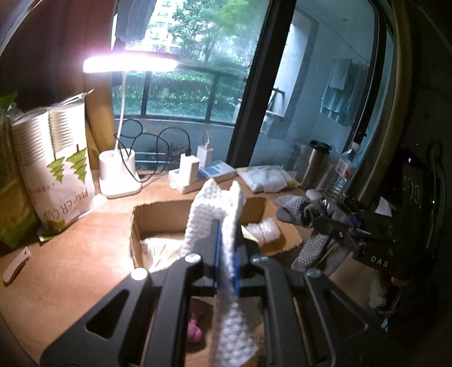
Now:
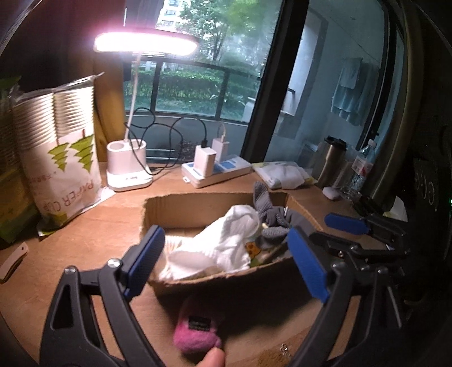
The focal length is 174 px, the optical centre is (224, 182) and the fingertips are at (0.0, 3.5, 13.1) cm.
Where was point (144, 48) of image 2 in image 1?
[131, 67]
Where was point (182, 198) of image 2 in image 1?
[166, 204]
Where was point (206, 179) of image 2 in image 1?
[191, 185]
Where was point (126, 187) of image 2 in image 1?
[118, 195]
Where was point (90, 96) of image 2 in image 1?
[82, 112]
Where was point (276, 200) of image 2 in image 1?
[254, 205]
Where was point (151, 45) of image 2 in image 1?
[137, 64]
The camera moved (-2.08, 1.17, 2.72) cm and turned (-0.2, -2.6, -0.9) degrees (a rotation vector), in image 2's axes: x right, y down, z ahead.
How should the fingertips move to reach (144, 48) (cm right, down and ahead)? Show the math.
Same point in image 1: (131, 67)
Lens distortion: too large to triangulate
Depth by eye ≈ 16.5 cm
Right of the camera ≈ -10.9 cm
Down from the camera ≈ -18.4 cm
Offset = (right, down, depth) - fingertips = (-10.9, -18.4, 16.5) - (0.0, 3.5, 13.1) = (-10.9, -21.9, 3.4) cm
Between the fingers? no
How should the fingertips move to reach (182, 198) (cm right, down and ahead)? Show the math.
Same point in image 1: (166, 204)
Lens distortion: small
Corrected for the turn = (166, 204) rotated by (0.2, 2.6, 0.9) degrees = (174, 202)
Shift in x = 174 - 182 = -8 px, too small to triangulate
Depth by eye ≈ 24.7 cm
Right of the camera ≈ -6.2 cm
Down from the camera ≈ 2.3 cm
Offset = (right, down, depth) - fingertips = (-6.2, 2.3, 24.7) - (0.0, 3.5, 13.1) = (-6.2, -1.2, 11.6) cm
Between the fingers? no
